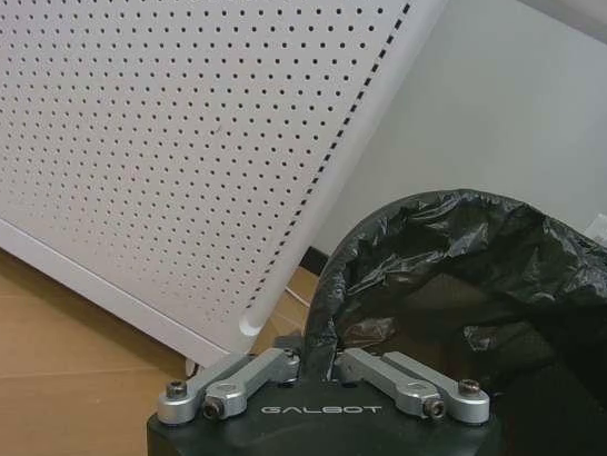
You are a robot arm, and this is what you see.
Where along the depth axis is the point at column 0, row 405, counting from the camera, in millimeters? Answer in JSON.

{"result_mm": 461}

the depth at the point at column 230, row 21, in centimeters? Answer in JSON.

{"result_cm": 43.1}

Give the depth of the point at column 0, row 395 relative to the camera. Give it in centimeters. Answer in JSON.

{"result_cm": 47.0}

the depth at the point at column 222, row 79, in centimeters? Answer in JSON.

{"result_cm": 45.0}

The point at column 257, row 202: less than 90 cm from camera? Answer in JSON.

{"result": true}

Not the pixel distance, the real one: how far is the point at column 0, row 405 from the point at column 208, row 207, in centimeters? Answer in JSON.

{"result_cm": 31.7}

